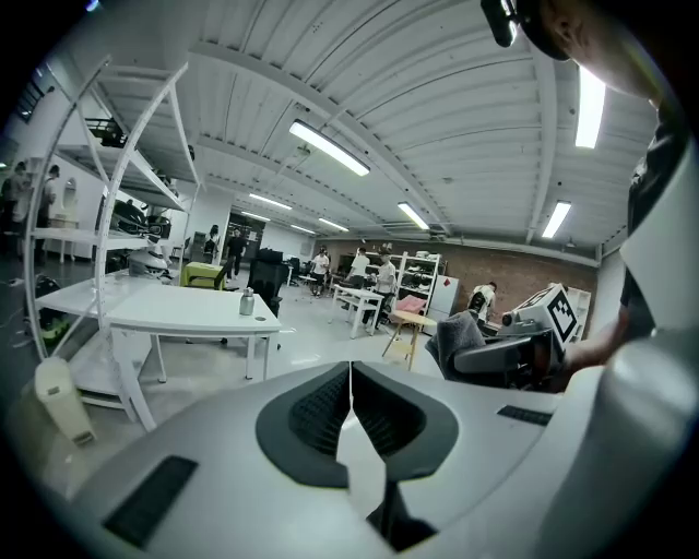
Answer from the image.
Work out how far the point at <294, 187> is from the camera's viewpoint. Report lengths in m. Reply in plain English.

I'd say 3.91 metres.

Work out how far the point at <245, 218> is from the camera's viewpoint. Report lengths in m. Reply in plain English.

I'd say 5.40 metres.

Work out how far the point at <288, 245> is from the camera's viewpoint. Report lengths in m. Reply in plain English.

I'd say 5.87 metres.

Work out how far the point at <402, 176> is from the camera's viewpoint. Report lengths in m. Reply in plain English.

I'd say 2.23 metres.

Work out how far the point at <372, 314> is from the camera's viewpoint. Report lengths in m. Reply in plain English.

I'd say 3.47 metres.

